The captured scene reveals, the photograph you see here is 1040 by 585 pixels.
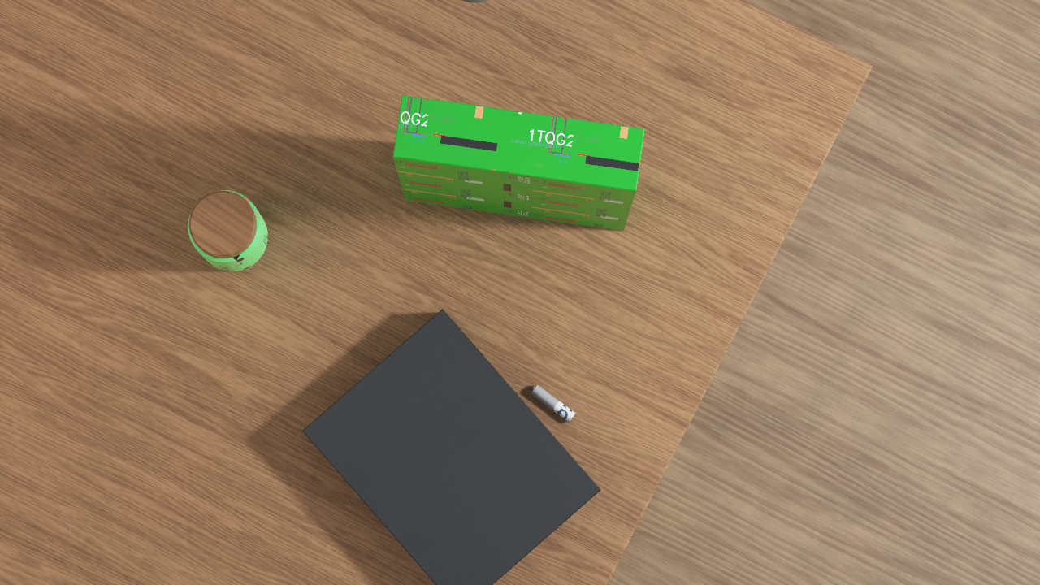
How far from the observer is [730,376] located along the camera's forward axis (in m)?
3.60

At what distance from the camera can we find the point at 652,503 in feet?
11.76

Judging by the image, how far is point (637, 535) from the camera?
3581 mm

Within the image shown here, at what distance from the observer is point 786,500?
3.58 m

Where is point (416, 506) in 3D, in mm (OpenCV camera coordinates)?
(-93, 193, 2821)

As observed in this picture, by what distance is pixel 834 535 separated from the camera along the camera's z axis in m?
3.58

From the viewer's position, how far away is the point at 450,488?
2.82 meters

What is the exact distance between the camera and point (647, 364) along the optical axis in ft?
9.42

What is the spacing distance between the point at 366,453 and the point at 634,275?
0.30m

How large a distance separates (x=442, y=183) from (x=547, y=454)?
0.28m

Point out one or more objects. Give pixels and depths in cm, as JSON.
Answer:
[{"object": "jar", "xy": [227, 230], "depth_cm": 277.2}]

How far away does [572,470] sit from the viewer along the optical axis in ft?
9.27

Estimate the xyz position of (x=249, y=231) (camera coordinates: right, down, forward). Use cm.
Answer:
(-24.0, -5.4, 277.2)

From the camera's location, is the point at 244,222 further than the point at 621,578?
No

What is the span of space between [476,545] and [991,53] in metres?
1.12

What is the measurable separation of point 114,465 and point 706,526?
934 millimetres
